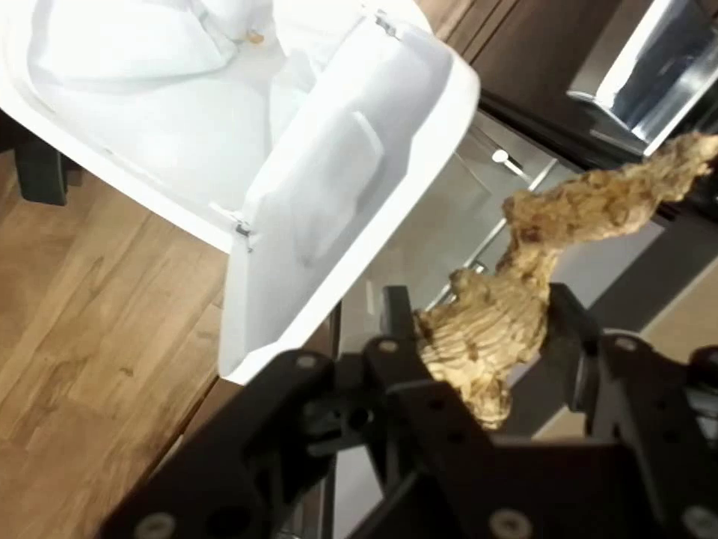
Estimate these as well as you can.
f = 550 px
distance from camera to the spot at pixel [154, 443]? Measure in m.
The camera is 1.395 m from the spot at pixel [154, 443].
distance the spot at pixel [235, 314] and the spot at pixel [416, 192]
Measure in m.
Roughly 0.221 m in a straight line.
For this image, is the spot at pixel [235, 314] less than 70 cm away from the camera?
yes
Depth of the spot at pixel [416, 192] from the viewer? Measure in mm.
Approximately 298 mm.
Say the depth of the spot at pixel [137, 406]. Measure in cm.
I'd estimate 135.0 cm.
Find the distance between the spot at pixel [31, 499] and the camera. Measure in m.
Its depth is about 1.454 m.
